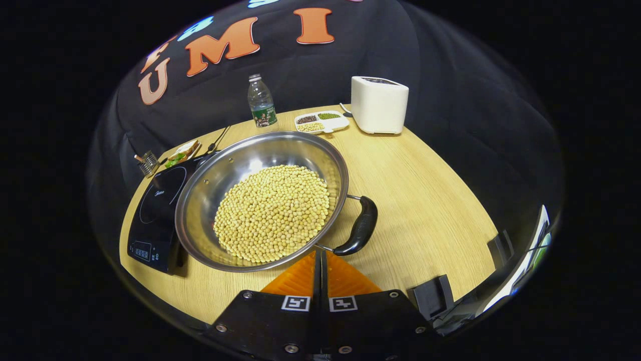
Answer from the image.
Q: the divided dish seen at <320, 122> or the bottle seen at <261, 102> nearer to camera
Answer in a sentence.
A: The bottle is closest.
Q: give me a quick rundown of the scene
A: A fisheye view shows a light wood table against a dark cloth backdrop with colorful letters on it. A large metal pan of pale, bean-like pieces sits in front of the gripper, partly over a black cooktop. Behind it are a clear bottle, a small white divided dish and a white boxy appliance.
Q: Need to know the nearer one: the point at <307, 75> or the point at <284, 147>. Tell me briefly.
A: The point at <284, 147>, it seems.
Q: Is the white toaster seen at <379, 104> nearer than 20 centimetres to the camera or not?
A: No
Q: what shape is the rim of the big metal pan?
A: Round
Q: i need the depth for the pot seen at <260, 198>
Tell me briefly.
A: 24.5 centimetres, roughly.
